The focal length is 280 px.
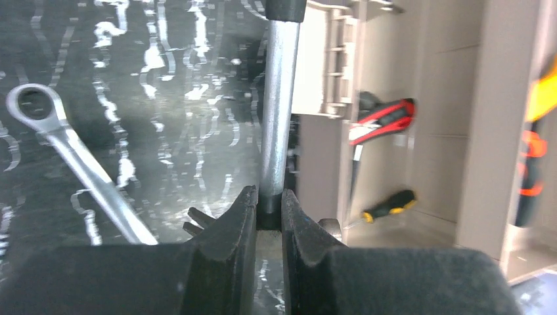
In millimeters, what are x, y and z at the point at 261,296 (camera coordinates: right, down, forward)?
(-15, 166, 344)

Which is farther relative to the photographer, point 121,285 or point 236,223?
point 236,223

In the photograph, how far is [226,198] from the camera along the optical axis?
1.020 ft

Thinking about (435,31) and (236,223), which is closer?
(236,223)

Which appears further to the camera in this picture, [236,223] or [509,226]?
[509,226]

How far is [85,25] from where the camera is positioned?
239mm

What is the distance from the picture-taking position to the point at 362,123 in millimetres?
335

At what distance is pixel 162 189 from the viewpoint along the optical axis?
0.282m

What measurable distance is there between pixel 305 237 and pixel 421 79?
0.385m

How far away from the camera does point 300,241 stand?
7.8 centimetres

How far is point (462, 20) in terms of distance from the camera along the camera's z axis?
0.341m

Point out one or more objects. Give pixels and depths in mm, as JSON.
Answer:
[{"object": "small black-and-yellow screwdriver", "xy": [391, 203], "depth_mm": 383}]

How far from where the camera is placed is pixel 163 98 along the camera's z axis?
27.2 cm

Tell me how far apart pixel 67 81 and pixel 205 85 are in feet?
0.386

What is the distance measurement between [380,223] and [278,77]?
34.1 centimetres

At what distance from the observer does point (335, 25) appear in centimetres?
22.7

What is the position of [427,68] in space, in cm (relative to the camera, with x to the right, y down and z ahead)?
(20.8, -12.3, 37.9)

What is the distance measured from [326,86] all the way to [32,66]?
0.786 ft
